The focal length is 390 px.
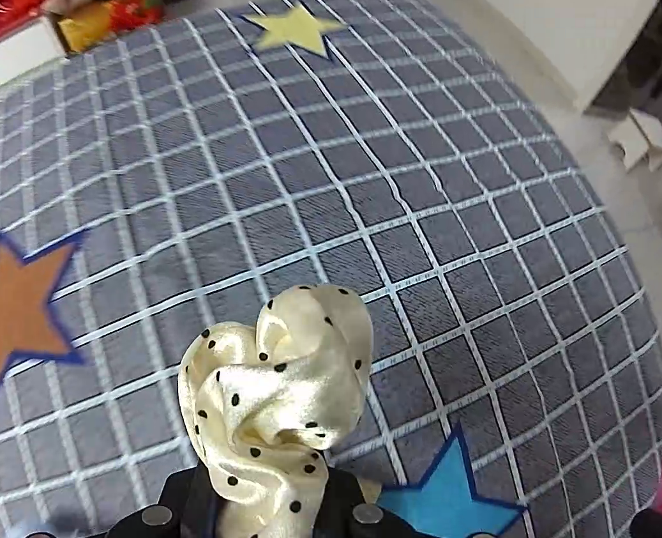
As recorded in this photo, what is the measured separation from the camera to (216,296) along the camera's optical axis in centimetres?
23.8

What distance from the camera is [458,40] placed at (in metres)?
0.390

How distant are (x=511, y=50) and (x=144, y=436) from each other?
6.068 feet

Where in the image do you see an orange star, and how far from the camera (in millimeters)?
(17, 315), 214 millimeters

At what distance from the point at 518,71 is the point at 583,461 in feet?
5.125

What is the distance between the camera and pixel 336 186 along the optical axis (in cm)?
28.2

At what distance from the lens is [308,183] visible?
0.281 meters

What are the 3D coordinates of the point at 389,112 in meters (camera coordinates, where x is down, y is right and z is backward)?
(-0.138, 0.055, -0.324)

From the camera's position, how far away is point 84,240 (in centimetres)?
24.3

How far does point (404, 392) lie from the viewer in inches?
9.04

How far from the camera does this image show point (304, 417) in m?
0.080

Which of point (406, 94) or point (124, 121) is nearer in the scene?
point (124, 121)

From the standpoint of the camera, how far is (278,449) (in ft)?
0.257

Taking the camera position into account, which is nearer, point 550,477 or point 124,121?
point 550,477

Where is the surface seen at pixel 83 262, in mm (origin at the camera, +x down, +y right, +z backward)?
(-11, -171, -236)

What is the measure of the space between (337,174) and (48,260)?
8.77 inches

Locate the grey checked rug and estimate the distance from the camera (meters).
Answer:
(205, 212), 0.262 meters

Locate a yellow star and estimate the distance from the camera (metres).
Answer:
(295, 30), 0.365 metres

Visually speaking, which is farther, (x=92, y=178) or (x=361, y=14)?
(x=361, y=14)

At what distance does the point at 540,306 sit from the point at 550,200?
103 millimetres
